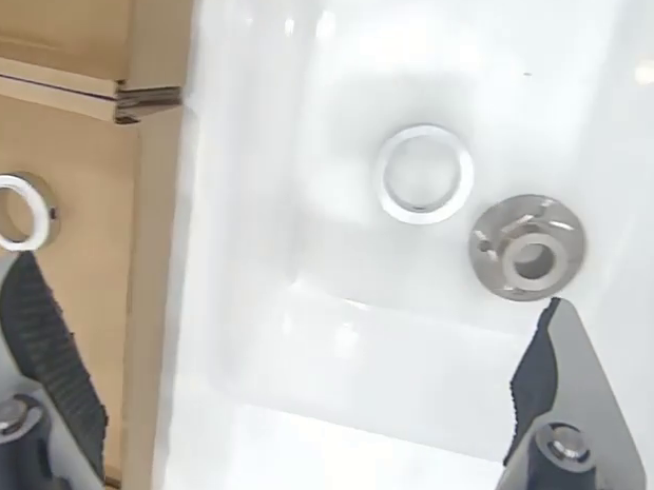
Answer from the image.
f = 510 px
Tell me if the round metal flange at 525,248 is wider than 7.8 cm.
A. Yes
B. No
B
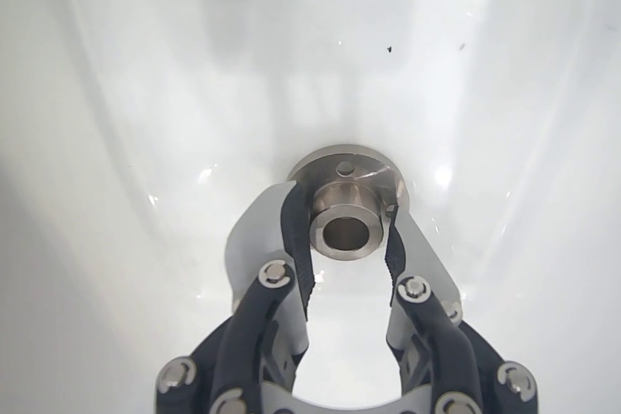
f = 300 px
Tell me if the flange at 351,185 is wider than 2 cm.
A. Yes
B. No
A
